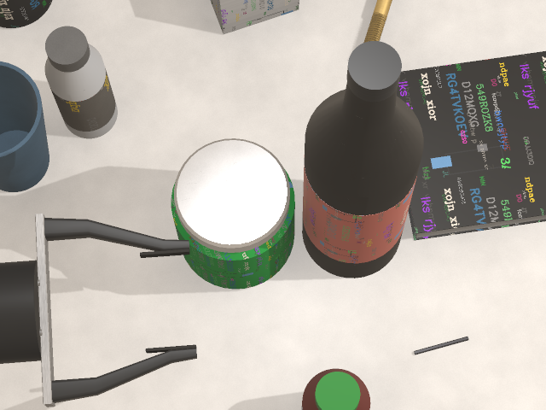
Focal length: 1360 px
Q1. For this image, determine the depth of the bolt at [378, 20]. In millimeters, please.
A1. 1088 millimeters

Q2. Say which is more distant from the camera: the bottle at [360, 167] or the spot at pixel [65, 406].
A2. The spot at pixel [65, 406]

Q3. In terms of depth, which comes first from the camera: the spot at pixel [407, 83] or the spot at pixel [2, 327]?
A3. The spot at pixel [2, 327]

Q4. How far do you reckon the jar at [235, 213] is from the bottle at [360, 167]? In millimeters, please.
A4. 136 millimeters

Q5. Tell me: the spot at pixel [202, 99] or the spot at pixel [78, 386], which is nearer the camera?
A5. The spot at pixel [78, 386]

